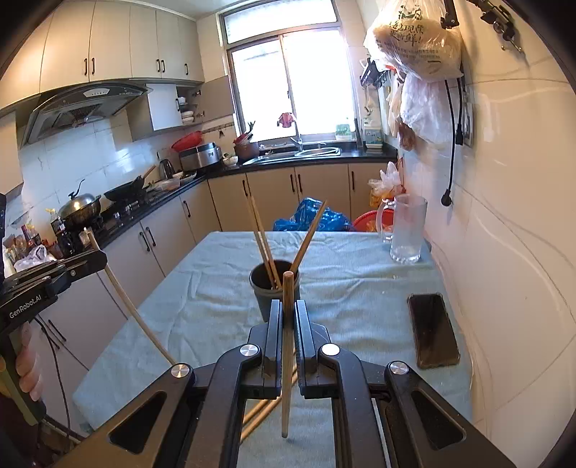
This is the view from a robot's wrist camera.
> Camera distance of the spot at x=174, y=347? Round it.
36 centimetres
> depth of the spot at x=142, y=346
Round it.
36 centimetres
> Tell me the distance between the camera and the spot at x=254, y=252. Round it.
62 centimetres
